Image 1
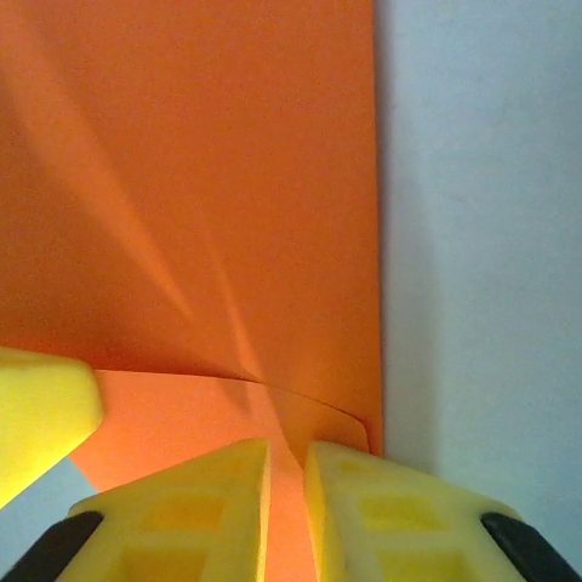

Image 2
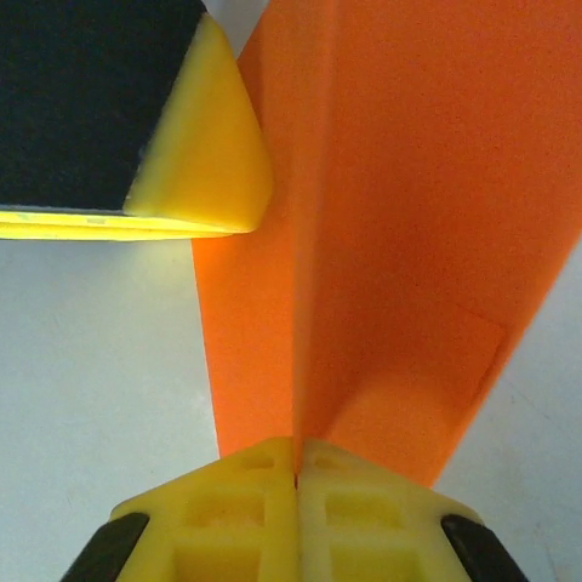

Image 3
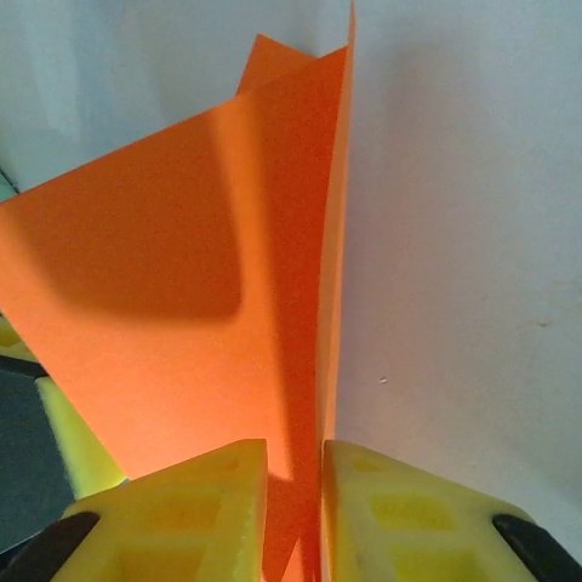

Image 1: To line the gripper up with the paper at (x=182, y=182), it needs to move 0.02 metres left.
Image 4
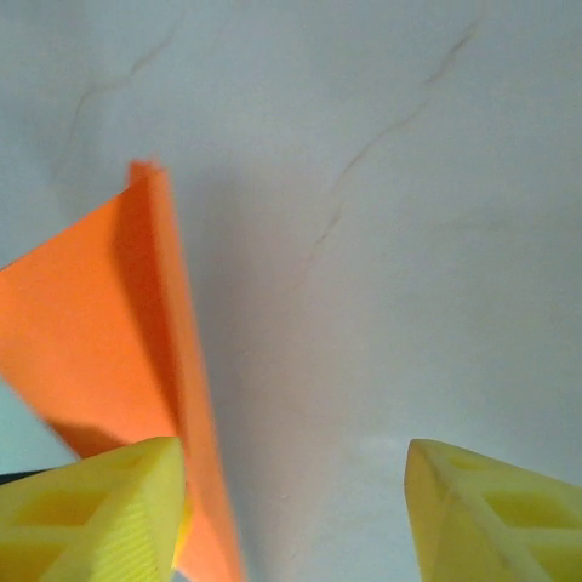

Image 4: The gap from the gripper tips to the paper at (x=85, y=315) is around 0.10 metres.
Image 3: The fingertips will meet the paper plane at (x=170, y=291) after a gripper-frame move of 0.03 metres left, 0.03 metres up and 0.02 metres forward.
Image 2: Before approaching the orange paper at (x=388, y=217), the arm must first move 0.02 metres right and 0.04 metres up.
